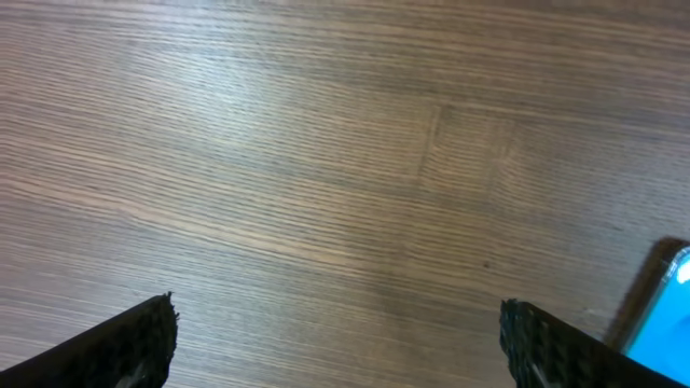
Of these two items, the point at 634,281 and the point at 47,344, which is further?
the point at 47,344

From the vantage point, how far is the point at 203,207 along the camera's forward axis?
199 mm

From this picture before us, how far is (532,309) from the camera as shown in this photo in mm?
87

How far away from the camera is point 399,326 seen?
0.660 feet

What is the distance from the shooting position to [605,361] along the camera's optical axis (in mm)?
63

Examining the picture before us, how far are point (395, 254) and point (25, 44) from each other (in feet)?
0.77

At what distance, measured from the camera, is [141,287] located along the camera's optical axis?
21.4cm

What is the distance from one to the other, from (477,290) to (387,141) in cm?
9.6

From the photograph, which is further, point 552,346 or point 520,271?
point 520,271

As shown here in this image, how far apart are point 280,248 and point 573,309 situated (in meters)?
0.16

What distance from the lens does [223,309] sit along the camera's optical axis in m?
0.21

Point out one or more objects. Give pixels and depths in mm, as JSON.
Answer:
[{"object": "phone", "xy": [663, 319], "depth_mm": 177}]

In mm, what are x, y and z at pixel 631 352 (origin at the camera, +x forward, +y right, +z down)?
(183, 151, 83)

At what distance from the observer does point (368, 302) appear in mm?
200

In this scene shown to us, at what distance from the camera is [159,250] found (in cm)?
20.7

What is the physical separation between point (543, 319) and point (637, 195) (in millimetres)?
139

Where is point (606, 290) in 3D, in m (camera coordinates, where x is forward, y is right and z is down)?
(0.184, 0.139, 0.051)

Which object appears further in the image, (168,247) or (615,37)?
(168,247)
